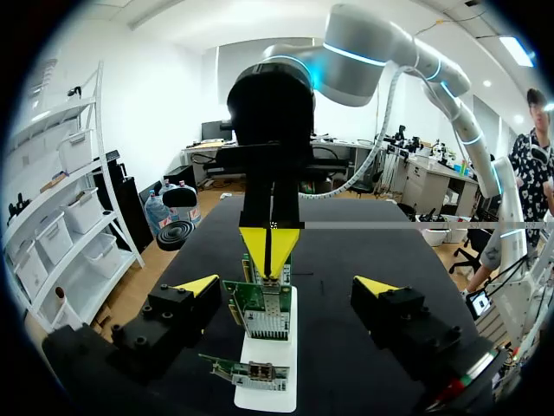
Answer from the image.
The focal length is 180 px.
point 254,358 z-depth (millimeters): 195
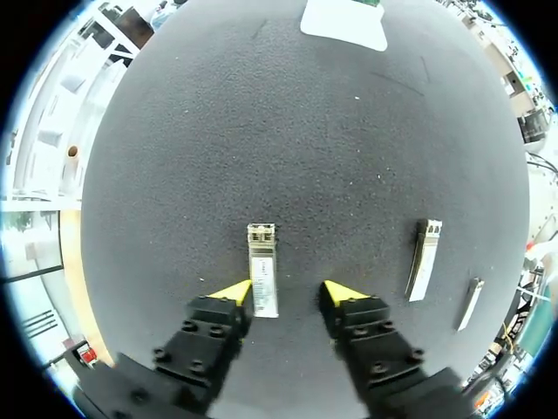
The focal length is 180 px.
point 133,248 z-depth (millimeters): 108
